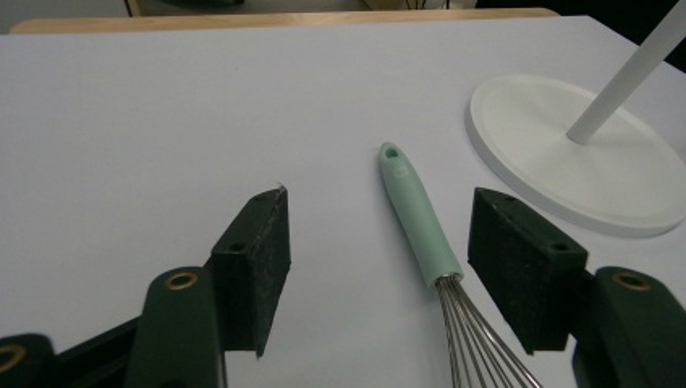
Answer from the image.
hey which is further back, the surface at (x=329, y=345) or the surface at (x=240, y=57)
The surface at (x=240, y=57)

Please tell me the depth of the surface at (x=554, y=52) as seen from the camera.
Around 47 cm

The surface at (x=49, y=157): more than 15 cm from the lens or not?
Yes

how far the surface at (x=329, y=345) from the surface at (x=382, y=173)
Around 13 cm

What is the distance between the camera and the surface at (x=232, y=139)?
Around 28 cm

please estimate depth for the surface at (x=382, y=173)
Around 26 cm

Say how far the surface at (x=49, y=157) is from the surface at (x=554, y=52).
Around 57 cm

Depth of the surface at (x=157, y=44) from the viewer?
Around 35 cm

